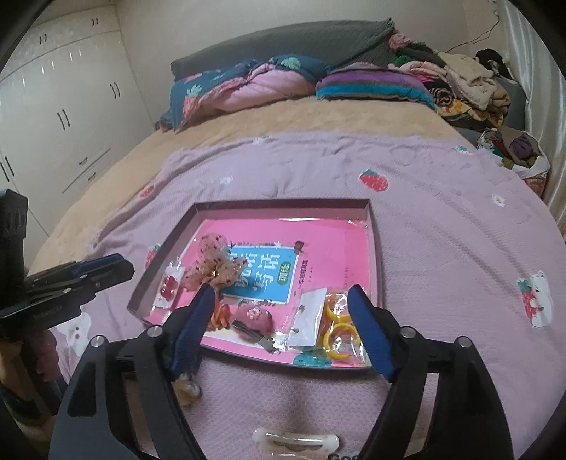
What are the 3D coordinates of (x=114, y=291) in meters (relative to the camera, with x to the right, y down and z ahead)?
(-0.305, 0.108, 0.302)

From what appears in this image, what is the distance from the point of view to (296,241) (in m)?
0.309

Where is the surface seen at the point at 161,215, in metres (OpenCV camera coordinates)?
(-0.259, -0.038, 0.421)

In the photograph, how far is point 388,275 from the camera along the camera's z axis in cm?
23.4

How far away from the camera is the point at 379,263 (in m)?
0.221

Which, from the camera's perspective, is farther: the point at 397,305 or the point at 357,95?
the point at 357,95

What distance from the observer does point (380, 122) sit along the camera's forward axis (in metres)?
0.614

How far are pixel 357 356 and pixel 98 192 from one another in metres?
1.213

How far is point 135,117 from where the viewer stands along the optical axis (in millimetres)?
1985

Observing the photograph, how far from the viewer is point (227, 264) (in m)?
0.260

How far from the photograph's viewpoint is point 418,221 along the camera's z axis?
0.912 feet

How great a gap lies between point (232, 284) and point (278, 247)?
0.082 metres

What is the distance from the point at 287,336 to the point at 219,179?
0.383 meters

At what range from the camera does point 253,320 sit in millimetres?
203

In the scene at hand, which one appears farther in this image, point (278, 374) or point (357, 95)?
point (357, 95)

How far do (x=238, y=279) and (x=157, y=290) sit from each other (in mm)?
132

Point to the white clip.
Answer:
(295, 441)
